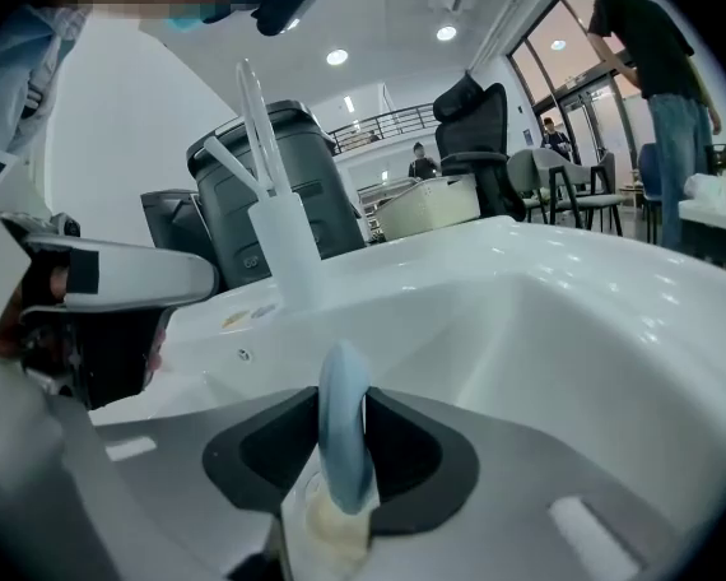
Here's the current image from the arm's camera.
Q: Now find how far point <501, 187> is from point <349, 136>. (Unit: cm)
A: Around 576.3 centimeters.
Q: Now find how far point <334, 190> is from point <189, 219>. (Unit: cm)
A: Around 74.5 centimeters.
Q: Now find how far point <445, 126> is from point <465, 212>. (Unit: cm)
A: Around 69.9 centimeters.
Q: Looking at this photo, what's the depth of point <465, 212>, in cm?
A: Around 54.0 centimeters.
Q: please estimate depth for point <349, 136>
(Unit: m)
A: Around 4.577 meters.
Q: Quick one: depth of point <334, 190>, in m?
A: Around 0.597 meters.
